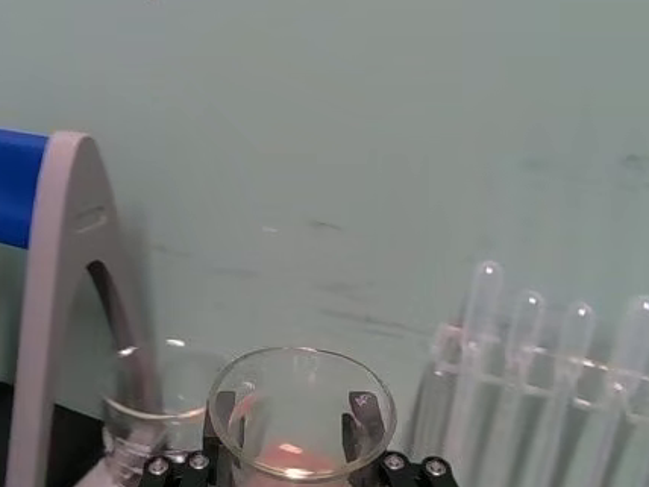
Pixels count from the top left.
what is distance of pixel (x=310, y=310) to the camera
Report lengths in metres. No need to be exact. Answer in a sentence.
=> Relative to the camera, pixel (x=310, y=310) sits at a depth of 0.41 metres.
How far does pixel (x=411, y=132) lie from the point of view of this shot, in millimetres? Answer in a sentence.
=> The range from the camera to pixel (x=411, y=132) is 354 millimetres.
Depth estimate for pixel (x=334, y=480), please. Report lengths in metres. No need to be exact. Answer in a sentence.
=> The camera is separated from pixel (x=334, y=480) by 0.14 metres.
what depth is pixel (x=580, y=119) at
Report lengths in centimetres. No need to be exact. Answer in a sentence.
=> From the viewpoint of this photo, pixel (x=580, y=119) is 32 centimetres away.
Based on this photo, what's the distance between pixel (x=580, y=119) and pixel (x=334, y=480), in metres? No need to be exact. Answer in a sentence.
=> Pixel (x=580, y=119) and pixel (x=334, y=480) are 0.26 metres apart.
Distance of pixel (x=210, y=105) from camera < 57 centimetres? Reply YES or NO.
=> YES
